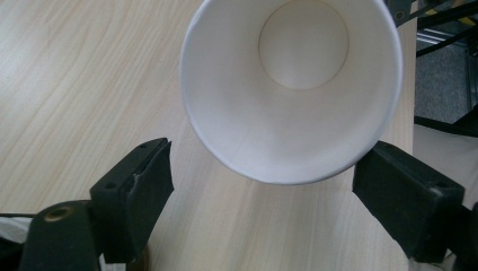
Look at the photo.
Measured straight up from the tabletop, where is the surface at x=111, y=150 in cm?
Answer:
It's 0.0 cm up.
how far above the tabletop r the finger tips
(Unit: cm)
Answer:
The drop is 11.9 cm.
